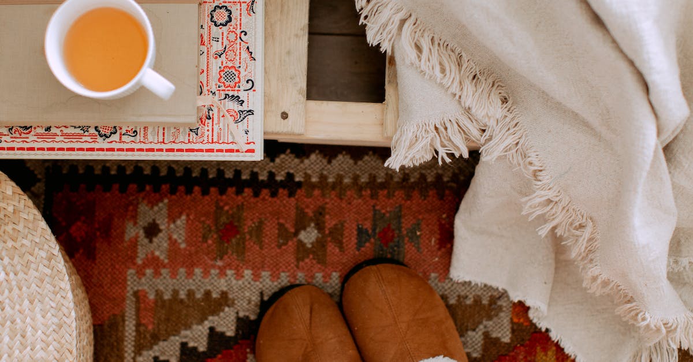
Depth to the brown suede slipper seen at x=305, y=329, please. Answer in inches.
It's 25.7 in away.

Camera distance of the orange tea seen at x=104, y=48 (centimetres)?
Somewhere near 44.2 cm.

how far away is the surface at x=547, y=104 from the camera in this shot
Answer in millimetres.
Roughly 474 mm.

